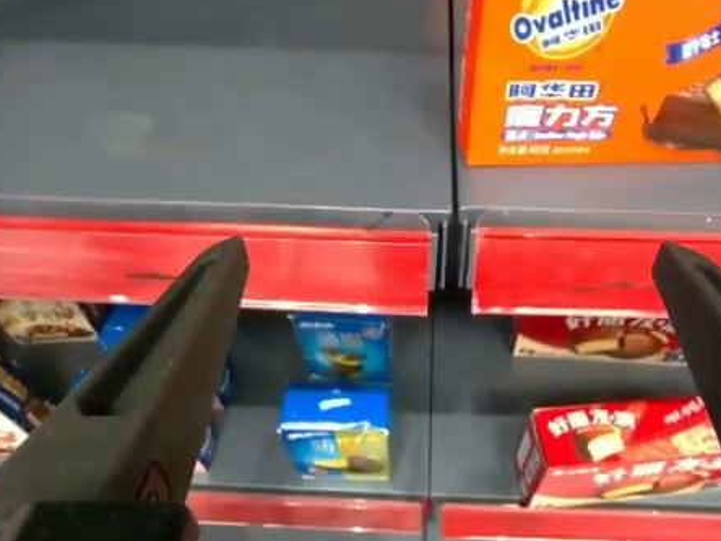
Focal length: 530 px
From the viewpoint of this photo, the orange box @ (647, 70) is 20.3 cm away.
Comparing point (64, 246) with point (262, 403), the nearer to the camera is point (64, 246).
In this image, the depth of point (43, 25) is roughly 37.0 cm.
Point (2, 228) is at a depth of 25.3 cm.
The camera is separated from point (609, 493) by 50.0 cm.
